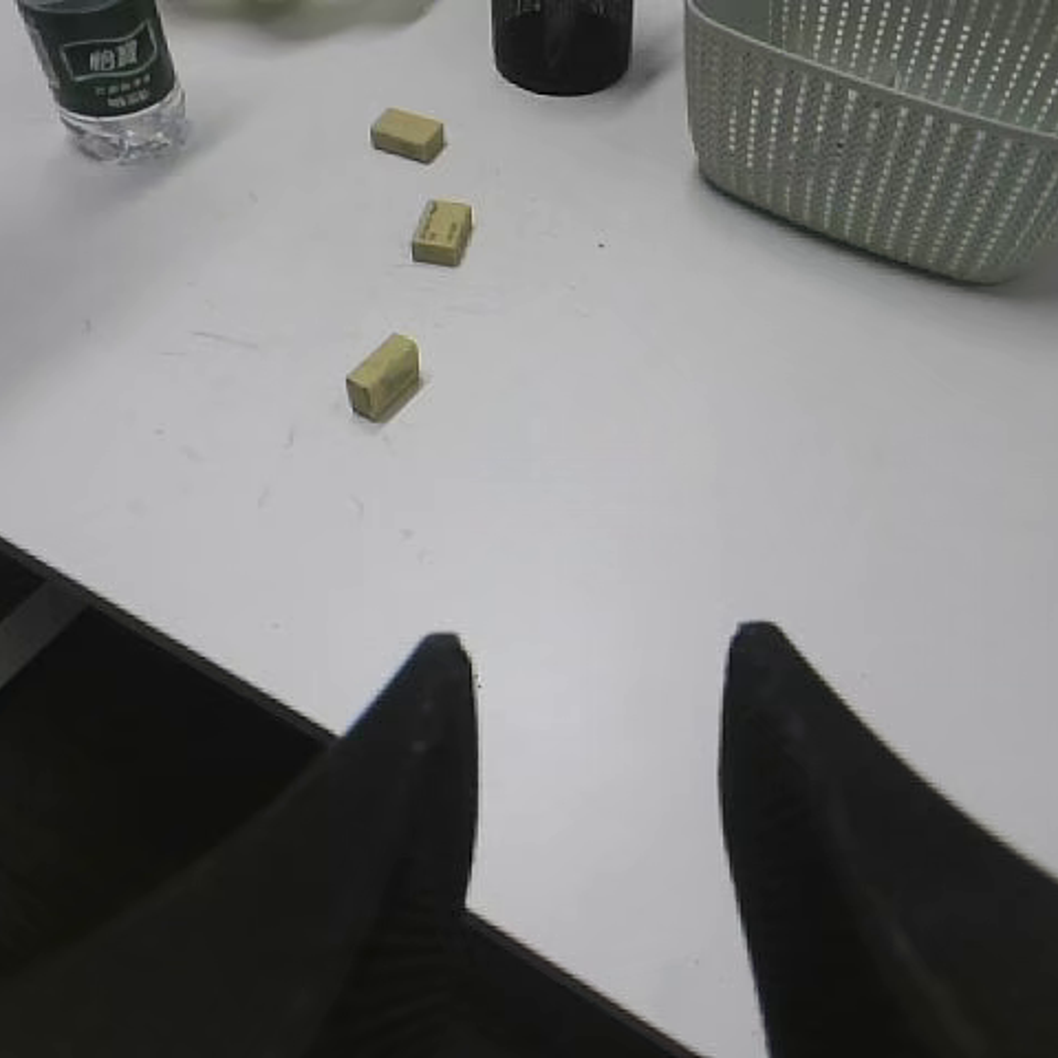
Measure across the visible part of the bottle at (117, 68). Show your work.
True size ≈ 5.6 cm
Edge pixels: (52, 89), (167, 53)
Size in pixels = sqrt((167 - 52)^2 + (89 - 53)^2) = 121 px
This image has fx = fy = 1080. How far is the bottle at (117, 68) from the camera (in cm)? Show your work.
Depth = focal length * true size / size in pixels = 1080 * 5.6 / 121 = 50.0 cm
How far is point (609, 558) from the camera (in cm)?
40.6
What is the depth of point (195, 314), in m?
0.480
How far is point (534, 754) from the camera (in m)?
0.358
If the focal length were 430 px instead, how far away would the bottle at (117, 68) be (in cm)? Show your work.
Depth = focal length * true size / size in pixels = 430 * 5.6 / 121 = 19.9 cm
